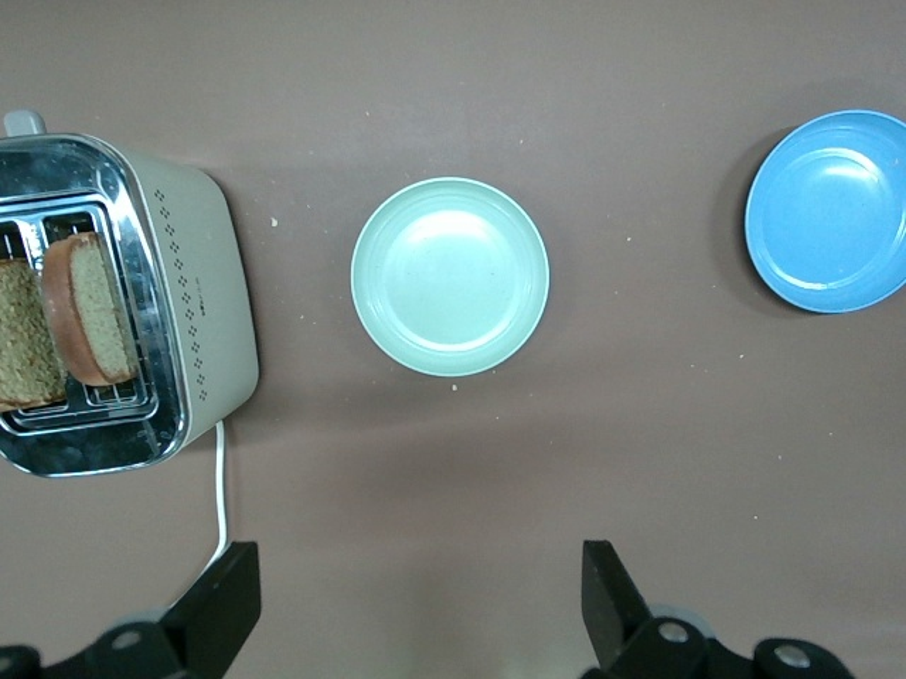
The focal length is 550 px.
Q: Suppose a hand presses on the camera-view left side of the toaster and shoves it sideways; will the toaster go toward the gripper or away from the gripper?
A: toward the gripper
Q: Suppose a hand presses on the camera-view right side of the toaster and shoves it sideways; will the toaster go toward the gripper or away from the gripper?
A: away from the gripper
